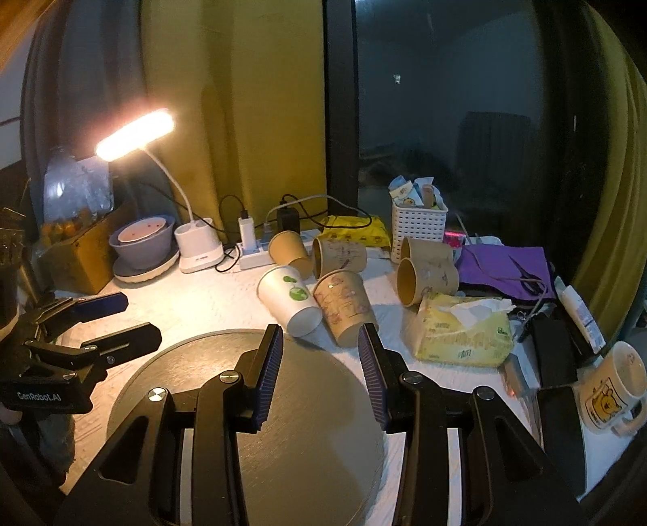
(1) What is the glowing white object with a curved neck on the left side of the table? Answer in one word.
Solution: Lamp
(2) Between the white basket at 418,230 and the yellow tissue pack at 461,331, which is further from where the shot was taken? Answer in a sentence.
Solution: Between the yellow tissue pack at 461,331 and the white basket at 418,230, the greater distance from the camera belongs to the white basket.
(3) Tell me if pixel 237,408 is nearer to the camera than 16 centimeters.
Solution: yes
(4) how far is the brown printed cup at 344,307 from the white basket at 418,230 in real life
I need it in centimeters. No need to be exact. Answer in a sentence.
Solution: The distance of the white basket at 418,230 from the brown printed cup at 344,307 is about 23 centimeters.
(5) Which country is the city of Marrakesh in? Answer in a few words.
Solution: Morocco
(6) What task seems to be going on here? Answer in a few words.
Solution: Picking up paper cups
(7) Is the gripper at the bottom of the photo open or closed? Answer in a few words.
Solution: It is open
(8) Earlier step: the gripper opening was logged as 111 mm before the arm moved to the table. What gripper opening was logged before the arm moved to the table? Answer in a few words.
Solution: 111 mm
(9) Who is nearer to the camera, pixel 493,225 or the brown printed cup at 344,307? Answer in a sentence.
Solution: Checking pixel 493,225 against the brown printed cup at 344,307, the one with less depth is the brown printed cup at 344,307.
